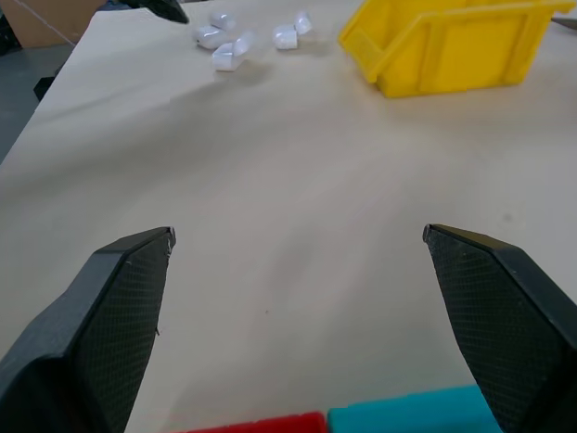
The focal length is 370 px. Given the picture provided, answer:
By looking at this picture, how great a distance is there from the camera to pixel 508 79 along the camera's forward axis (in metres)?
0.360

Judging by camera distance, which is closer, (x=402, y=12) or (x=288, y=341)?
(x=288, y=341)

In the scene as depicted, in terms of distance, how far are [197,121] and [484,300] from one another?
0.324 metres

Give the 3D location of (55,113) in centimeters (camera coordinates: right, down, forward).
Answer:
(-24.9, -11.0, 38.4)

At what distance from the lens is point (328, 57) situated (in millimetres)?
456

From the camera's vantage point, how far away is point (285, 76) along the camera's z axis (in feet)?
1.382

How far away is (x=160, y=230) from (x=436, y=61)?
12.88 inches

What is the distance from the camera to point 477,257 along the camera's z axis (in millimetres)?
78

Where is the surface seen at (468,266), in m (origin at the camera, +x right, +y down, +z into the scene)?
(0.040, 0.011, 0.081)

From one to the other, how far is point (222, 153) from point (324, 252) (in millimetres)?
138

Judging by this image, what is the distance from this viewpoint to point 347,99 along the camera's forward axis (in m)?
0.373

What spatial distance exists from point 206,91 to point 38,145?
173 millimetres

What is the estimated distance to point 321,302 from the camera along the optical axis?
19.4cm

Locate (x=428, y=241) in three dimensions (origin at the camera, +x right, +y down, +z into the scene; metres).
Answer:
(0.039, 0.007, 0.102)

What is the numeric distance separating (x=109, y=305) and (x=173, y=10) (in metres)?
0.410

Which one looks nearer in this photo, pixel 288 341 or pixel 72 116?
pixel 288 341

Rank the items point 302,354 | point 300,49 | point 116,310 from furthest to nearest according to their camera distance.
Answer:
point 300,49
point 302,354
point 116,310

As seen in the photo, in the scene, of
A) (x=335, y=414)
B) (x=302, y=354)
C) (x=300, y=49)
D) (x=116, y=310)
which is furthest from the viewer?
(x=300, y=49)

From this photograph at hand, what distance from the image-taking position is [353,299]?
193mm

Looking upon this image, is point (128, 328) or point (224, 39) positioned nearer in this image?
point (128, 328)

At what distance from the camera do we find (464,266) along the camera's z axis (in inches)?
3.28

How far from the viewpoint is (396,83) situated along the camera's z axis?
34.5 centimetres

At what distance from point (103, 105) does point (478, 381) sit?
42.5cm
